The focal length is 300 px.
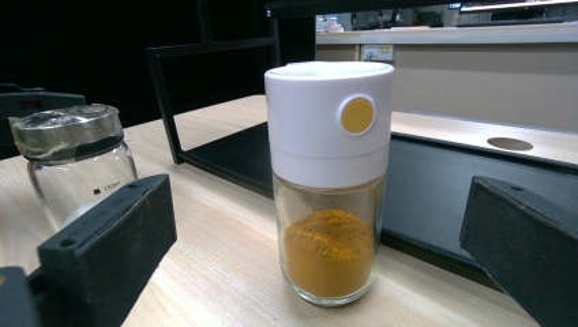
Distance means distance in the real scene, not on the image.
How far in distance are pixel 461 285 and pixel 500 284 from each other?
0.13 metres

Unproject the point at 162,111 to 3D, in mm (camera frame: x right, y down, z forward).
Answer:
(-155, -65, 366)

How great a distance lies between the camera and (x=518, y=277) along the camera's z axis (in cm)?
7.3

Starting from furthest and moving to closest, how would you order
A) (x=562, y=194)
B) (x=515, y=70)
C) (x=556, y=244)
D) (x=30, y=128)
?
1. (x=515, y=70)
2. (x=562, y=194)
3. (x=30, y=128)
4. (x=556, y=244)

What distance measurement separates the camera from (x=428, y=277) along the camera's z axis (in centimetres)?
19.5

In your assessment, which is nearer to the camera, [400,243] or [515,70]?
[400,243]

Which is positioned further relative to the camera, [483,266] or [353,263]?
[353,263]

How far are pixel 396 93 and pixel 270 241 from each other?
5.491ft

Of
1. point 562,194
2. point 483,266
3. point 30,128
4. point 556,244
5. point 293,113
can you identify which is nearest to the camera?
point 556,244

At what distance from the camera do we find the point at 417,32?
1514 millimetres

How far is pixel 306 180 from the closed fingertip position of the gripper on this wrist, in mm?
39

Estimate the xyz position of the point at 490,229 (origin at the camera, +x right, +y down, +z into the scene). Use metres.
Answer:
(0.055, 0.018, 0.081)

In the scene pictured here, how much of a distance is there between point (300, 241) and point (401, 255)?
93 millimetres

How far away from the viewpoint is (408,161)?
35.7 cm

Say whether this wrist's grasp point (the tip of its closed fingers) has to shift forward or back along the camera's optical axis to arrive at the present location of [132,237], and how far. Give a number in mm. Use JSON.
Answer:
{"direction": "back", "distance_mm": 37}

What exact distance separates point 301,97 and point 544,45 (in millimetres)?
1591

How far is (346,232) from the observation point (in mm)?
160

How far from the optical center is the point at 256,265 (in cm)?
21.4

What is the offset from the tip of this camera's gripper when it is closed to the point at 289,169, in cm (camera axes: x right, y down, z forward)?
(-0.8, -0.3, 4.0)

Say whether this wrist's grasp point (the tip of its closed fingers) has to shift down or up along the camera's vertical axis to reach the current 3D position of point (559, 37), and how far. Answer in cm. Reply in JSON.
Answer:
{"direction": "up", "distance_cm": 51.0}

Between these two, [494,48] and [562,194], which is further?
[494,48]

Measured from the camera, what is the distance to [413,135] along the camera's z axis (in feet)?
1.38

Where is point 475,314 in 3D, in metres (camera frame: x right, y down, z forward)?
(0.107, 0.086, 0.168)

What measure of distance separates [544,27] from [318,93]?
5.208 ft

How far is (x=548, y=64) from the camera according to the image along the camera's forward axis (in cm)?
124.0

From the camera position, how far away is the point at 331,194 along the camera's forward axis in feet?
0.50

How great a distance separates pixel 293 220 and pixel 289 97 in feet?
0.22
